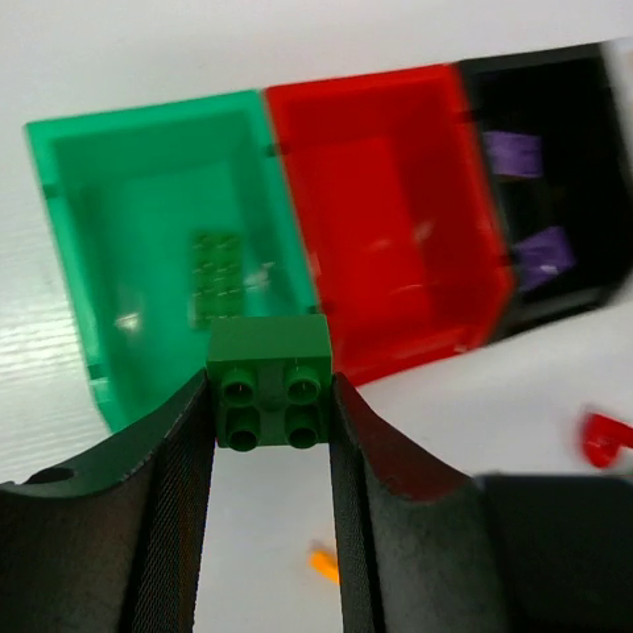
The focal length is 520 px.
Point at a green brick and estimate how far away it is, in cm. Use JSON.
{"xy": [269, 383], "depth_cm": 13.0}
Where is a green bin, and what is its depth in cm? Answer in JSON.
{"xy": [137, 212], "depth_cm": 32.9}
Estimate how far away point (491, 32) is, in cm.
40.9
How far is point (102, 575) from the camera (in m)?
0.062
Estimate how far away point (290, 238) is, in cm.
27.5
